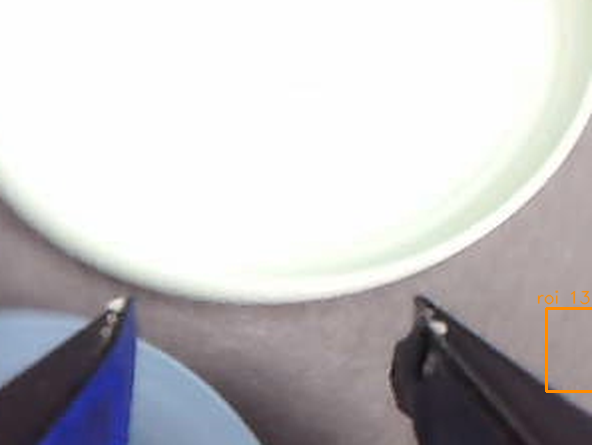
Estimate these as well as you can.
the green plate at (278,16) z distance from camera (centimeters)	30.9
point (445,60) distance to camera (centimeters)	30.5
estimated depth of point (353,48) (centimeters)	30.5
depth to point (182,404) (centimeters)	28.8
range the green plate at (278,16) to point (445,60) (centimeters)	5.9
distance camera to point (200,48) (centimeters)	30.8
